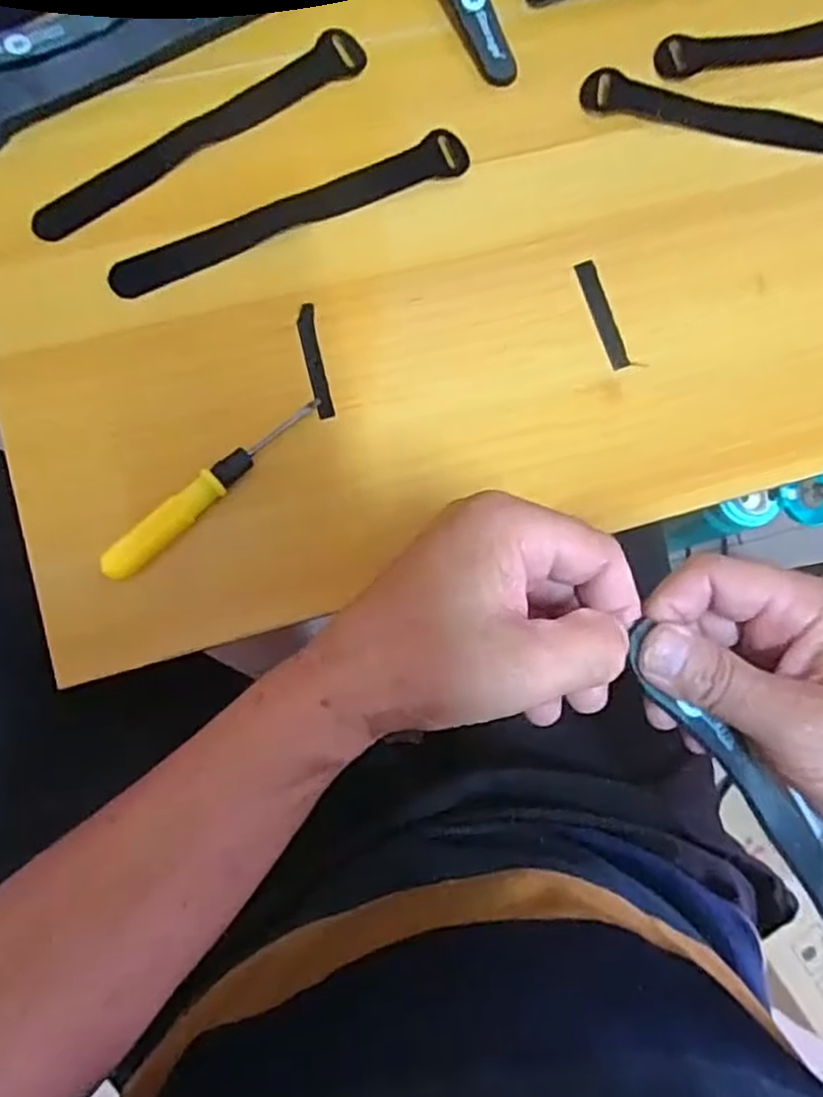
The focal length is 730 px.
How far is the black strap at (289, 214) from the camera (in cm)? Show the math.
Opposite edges: (114, 291), (463, 146)
Real size parallel to the image plane ≈ 19.9 cm
Size in pixels = √((463 − 114)² + (291 − 146)²) = 378 px
Depth = focal length × real size ÷ size in pixels = 730 × 19.9 ÷ 378 = 38.4 cm
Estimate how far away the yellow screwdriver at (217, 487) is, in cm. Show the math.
Opposite edges: (104, 577), (314, 400)
Real size parallel to the image plane ≈ 13.2 cm
Size in pixels = √((314 − 104)² + (577 − 400)²) = 275 px
Depth = focal length × real size ÷ size in pixels = 730 × 13.2 ÷ 275 = 35.0 cm
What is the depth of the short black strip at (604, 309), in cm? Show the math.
Opposite edges: (582, 262), (623, 369)
Real size parallel to the image plane ≈ 6.1 cm
Size in pixels = √((623 − 582)² + (369 − 262)²) = 115 px
Depth = focal length × real size ÷ size in pixels = 730 × 6.1 ÷ 115 = 38.7 cm
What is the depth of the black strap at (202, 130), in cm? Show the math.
Opposite edges: (31, 225), (360, 44)
Real size parallel to the image plane ≈ 19.9 cm
Size in pixels = √((360 − 31)² + (225 − 44)²) = 376 px
Depth = focal length × real size ÷ size in pixels = 730 × 19.9 ÷ 376 = 38.6 cm
